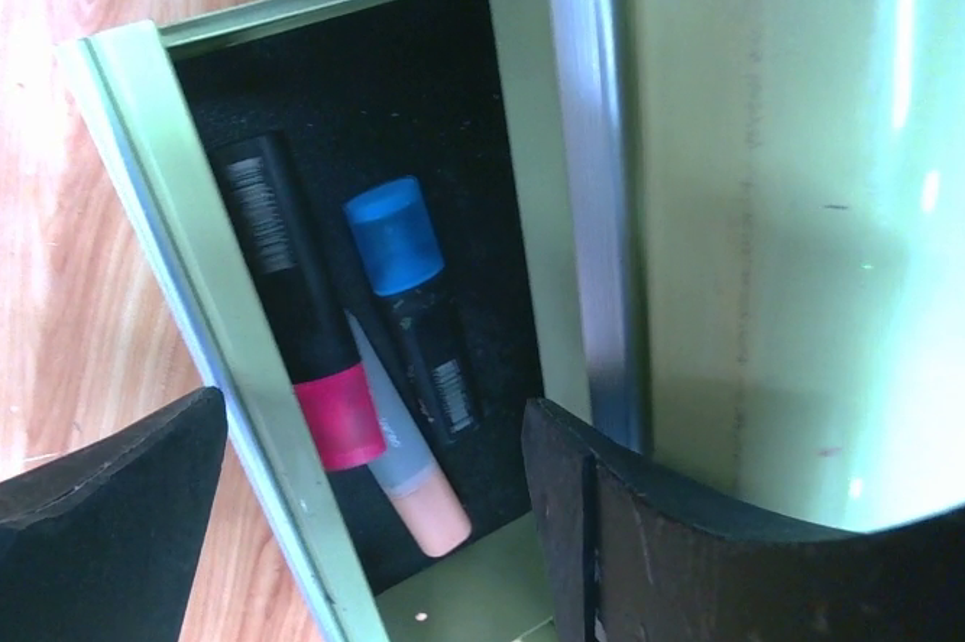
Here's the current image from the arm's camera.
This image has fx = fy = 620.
Q1. Suppose a fan blew on the pink-capped black marker @ column 259, row 187 from the side that faces the centre of the picture. Which way would it get pushed, left or right?
A1. left

Q2. Where should a text box go to avoid covering the pink-capped black marker @ column 259, row 187, right or left?
A2. right

